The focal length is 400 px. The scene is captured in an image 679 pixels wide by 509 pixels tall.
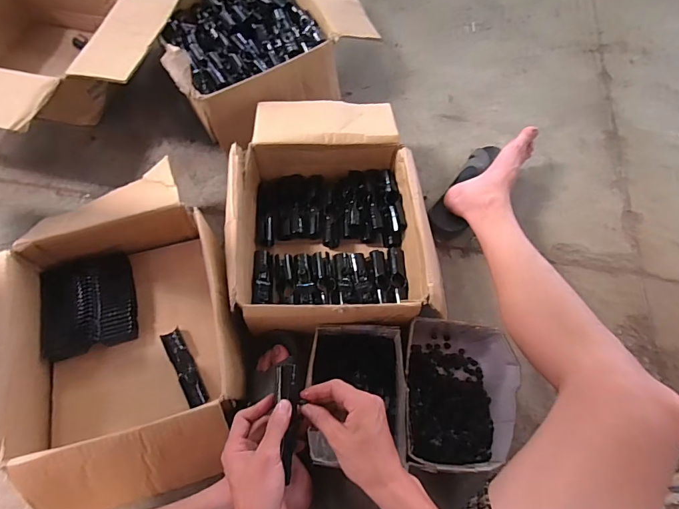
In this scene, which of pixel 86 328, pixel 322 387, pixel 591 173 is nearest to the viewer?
pixel 322 387

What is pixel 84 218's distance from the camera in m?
0.687

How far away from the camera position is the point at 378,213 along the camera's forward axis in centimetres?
75.0

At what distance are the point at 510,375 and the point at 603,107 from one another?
71.1cm

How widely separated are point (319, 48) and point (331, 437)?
28.84 inches

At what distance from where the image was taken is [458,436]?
2.032 ft

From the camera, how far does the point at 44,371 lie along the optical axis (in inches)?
23.91

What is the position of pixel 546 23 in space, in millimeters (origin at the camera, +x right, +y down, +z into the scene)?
(535, -600, 1041)

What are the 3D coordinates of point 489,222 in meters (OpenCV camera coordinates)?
(0.262, -0.057, 0.708)

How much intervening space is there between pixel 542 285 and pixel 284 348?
401 millimetres

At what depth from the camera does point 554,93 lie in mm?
945

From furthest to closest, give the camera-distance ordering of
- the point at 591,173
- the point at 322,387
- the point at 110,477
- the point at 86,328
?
the point at 591,173 → the point at 86,328 → the point at 110,477 → the point at 322,387

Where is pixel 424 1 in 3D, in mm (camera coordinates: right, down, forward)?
(223, -665, 1045)

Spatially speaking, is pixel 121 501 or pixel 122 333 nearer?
pixel 121 501

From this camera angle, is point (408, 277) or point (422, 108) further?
point (422, 108)

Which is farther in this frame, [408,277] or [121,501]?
[408,277]

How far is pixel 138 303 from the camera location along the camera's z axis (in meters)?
0.673

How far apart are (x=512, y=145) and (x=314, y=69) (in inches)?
17.01

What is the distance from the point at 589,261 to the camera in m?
0.789

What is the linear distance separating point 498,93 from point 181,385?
90.9 centimetres

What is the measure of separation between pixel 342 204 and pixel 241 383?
0.370 meters

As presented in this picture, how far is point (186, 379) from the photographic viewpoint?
62.5cm

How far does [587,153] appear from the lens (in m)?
0.871
